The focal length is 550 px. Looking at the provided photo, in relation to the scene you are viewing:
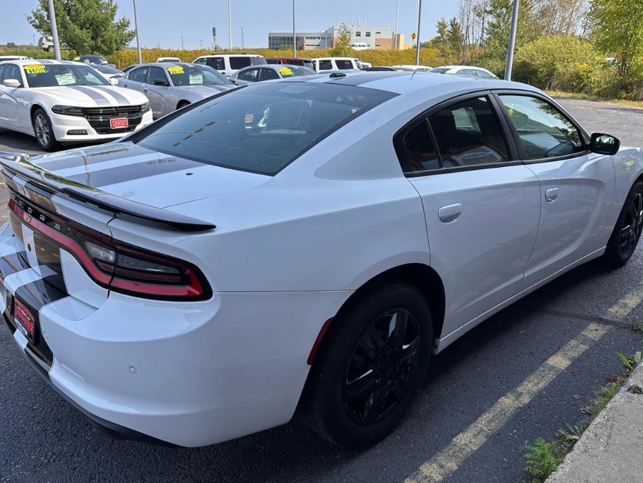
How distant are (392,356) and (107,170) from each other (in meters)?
1.46

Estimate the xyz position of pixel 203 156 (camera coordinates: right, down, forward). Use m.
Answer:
(-0.54, -0.39, 2.51)

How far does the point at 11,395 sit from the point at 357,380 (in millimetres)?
1808

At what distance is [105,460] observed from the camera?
7.82 feet

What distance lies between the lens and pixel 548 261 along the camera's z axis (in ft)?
11.2

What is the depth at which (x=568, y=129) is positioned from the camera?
3763 mm

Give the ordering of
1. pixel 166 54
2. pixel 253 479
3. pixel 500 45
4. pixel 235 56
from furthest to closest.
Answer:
pixel 166 54
pixel 500 45
pixel 235 56
pixel 253 479

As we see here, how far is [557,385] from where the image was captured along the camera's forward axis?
2979 mm

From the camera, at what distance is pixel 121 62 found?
48.7 m

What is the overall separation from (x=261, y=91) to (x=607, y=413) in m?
2.40

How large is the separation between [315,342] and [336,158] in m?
0.76

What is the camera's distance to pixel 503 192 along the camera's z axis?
2.81 meters

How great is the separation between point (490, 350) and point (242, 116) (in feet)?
6.62

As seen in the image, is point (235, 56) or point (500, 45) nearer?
point (235, 56)

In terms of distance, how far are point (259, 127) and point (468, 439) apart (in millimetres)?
1782

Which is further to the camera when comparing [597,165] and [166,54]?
[166,54]

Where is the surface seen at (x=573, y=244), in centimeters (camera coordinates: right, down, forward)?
(168, 2, 364)

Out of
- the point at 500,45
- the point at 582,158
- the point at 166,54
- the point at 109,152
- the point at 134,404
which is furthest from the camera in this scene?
the point at 166,54

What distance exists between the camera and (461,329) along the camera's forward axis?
286cm

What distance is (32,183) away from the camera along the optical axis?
7.32 ft

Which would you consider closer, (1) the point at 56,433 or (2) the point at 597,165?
(1) the point at 56,433

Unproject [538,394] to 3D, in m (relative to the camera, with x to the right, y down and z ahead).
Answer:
(1.14, 0.80, 2.89)

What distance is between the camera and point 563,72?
1138 inches
